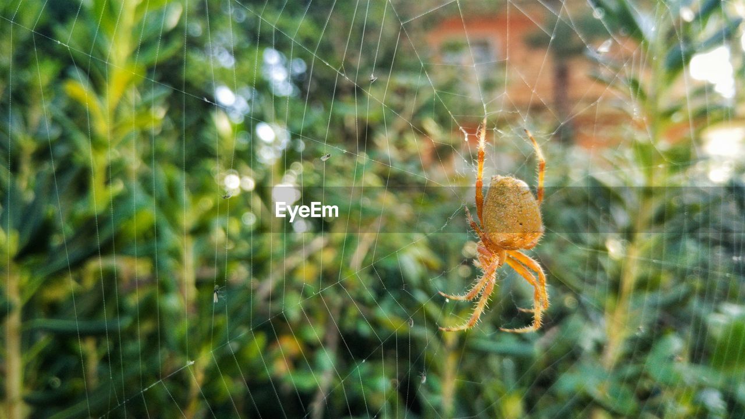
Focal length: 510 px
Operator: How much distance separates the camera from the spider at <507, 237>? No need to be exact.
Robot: 0.08 m
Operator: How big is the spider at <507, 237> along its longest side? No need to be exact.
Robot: 0.03 m
